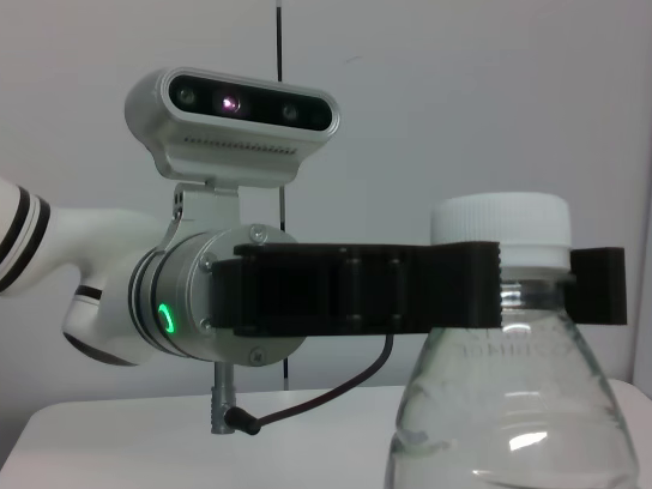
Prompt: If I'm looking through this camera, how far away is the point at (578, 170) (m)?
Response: In camera coordinates, the point at (578, 170) has a depth of 0.708 m.

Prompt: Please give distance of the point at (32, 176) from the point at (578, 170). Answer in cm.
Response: Taking depth into account, the point at (32, 176) and the point at (578, 170) are 51.6 cm apart.

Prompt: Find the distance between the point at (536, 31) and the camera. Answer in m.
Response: The camera is separated from the point at (536, 31) by 0.670 m.

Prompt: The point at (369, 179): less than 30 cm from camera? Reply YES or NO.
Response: NO

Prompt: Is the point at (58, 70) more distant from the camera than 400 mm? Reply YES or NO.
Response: YES

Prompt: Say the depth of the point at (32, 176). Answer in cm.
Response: The distance between the lens and the point at (32, 176) is 67.4 cm.

